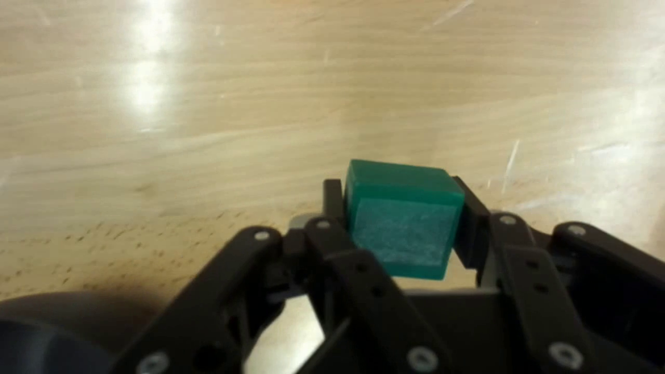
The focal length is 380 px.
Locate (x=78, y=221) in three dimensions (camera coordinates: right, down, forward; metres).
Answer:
(-0.155, 0.019, 0.233)

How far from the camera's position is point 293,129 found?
0.207m

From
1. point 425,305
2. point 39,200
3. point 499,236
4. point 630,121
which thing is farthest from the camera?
point 39,200

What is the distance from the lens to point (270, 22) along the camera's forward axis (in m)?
0.197

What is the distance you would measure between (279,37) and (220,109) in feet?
0.165

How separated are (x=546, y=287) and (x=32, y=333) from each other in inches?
11.08

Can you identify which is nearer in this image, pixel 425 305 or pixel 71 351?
pixel 425 305

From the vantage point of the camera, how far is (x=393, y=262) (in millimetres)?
144

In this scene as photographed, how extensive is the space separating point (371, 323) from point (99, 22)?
0.724ft

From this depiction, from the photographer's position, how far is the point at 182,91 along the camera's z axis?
20.9 centimetres

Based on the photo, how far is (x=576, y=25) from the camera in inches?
7.28

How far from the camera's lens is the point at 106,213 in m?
0.230

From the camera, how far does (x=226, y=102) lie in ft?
0.681

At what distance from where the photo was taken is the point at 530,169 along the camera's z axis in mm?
200

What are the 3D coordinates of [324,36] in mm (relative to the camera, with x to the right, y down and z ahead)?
(-4, -79, 196)

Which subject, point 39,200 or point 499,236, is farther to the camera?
point 39,200

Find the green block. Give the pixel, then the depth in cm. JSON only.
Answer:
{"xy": [406, 234], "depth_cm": 14.0}

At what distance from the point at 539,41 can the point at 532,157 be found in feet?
0.187
